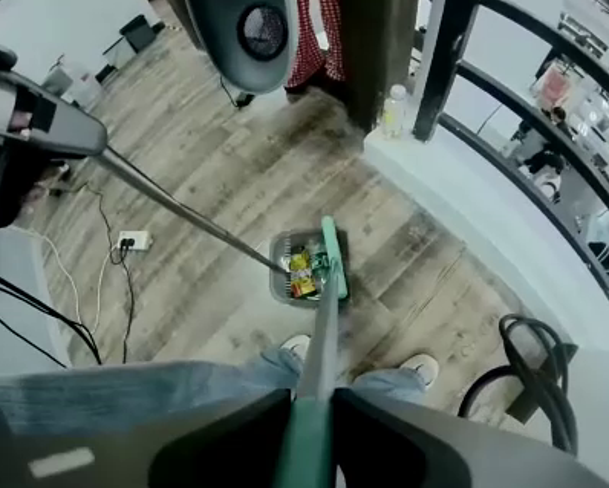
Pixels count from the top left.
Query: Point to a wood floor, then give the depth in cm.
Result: column 208, row 178, 94 cm
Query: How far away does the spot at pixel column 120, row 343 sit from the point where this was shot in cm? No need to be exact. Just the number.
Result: 81
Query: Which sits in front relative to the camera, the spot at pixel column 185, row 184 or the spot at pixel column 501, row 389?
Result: spot at pixel column 501, row 389
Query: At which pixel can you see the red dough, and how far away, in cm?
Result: red dough not visible
